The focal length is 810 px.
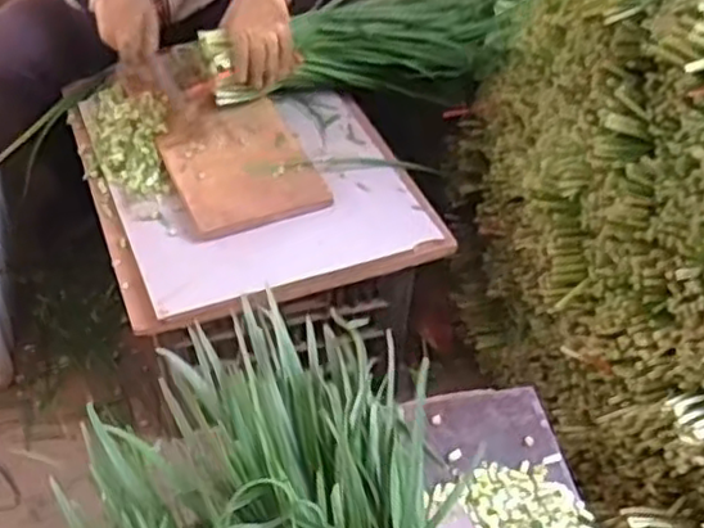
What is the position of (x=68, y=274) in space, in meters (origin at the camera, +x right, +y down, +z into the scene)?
(-0.469, 0.018, 1.299)

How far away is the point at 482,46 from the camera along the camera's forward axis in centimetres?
117.5

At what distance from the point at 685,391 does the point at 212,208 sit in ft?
1.800

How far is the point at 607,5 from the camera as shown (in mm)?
946

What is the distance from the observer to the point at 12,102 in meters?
1.180

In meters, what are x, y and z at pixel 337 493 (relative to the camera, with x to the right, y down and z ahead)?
(-0.010, 0.142, 0.487)

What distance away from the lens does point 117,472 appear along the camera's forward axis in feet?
1.510

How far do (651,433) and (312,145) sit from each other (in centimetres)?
52.1

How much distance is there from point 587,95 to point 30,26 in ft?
2.395

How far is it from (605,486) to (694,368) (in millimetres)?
155

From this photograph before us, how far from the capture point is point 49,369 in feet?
3.775

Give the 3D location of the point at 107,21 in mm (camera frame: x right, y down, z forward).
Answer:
(-322, -305, 1081)

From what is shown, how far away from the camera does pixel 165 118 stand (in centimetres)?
107.9

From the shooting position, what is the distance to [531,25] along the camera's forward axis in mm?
1070

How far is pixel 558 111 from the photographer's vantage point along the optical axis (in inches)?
40.03

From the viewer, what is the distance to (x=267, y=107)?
3.630 feet
